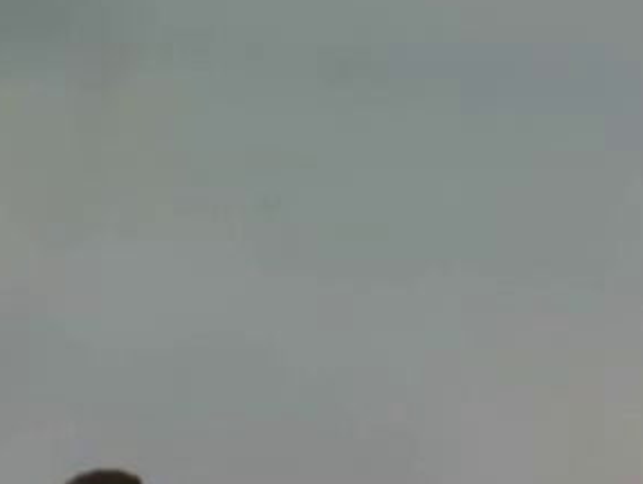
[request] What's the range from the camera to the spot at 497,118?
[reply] 52.6 centimeters
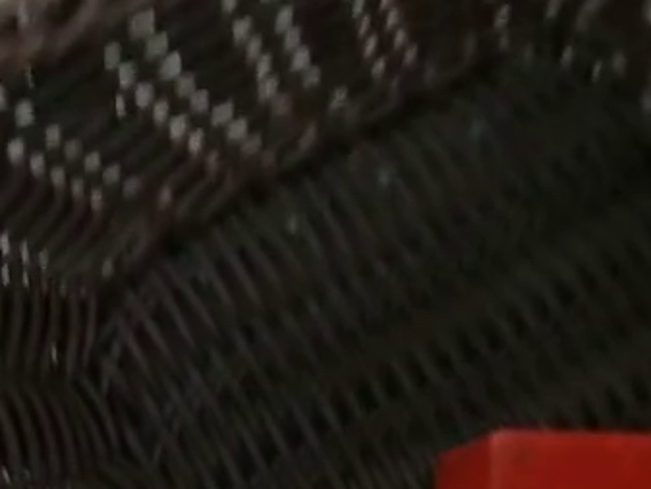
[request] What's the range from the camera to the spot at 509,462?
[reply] 9.8 centimeters
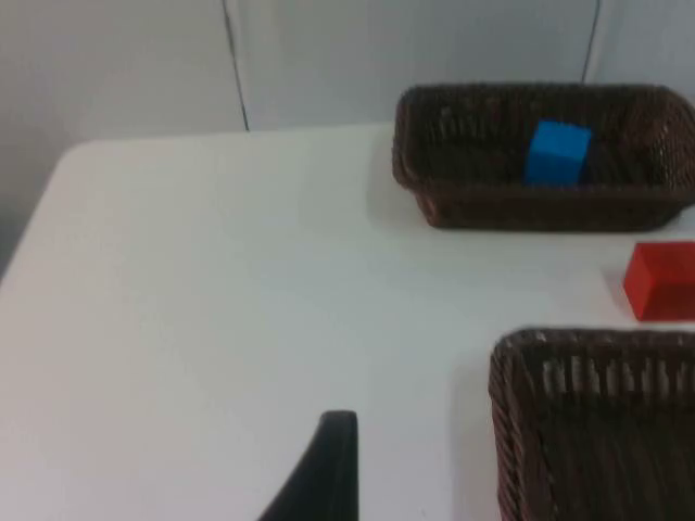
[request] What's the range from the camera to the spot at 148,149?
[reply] 78.1 centimeters
